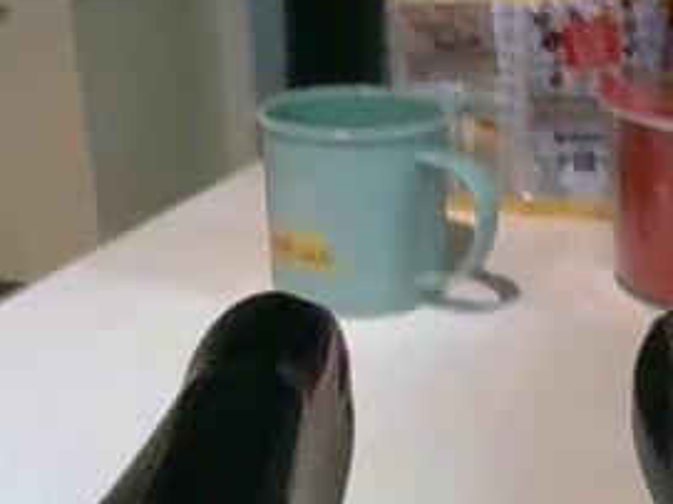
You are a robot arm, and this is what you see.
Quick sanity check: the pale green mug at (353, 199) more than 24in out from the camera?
no
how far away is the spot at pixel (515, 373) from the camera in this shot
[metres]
Roughly 0.367m from the viewpoint.
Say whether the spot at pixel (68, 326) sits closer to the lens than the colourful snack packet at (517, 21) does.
yes
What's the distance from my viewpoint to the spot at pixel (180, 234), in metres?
About 0.518m.
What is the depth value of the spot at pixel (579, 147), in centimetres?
50.2cm.
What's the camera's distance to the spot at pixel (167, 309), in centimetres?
It's 43.5cm away.
